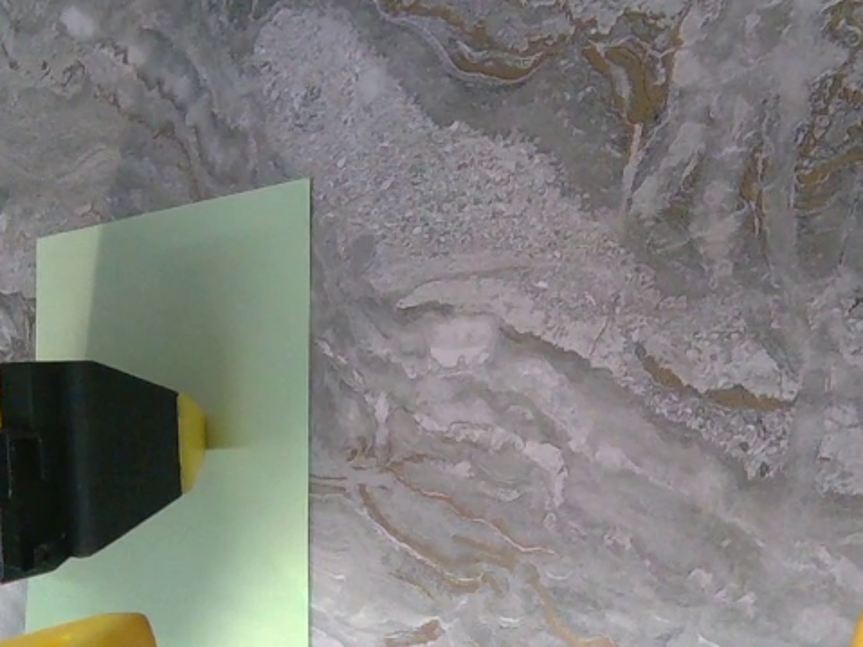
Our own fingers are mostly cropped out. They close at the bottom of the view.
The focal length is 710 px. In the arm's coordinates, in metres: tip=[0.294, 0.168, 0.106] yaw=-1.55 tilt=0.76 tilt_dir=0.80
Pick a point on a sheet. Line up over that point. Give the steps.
Sheet: at (227, 397)
Going straight down, the gripper lands at: (713, 543)
Error right in the image ≈ -0.182 m
Error up in the image ≈ 0.042 m
Image right, in the arm's axes = (cos(yaw), sin(yaw)) = (cos(-1.55), sin(-1.55)) = (0.021, -1.000)
Image up, in the arm's axes = (-sin(yaw), cos(yaw)) = (1.000, 0.021)
Move = error right · image right + error up · image up = -0.182 · (0.021, -1.000) + 0.042 · (1.000, 0.021) = (0.038, 0.183) m
Goal = tip + move = (0.294, 0.168) + (0.038, 0.183) = (0.332, 0.351) m
Distance to move = √(0.038² + 0.183²) = 0.187 m
Already lined up (within 0.02 m)? 0.187 ≥ 0.02, so no
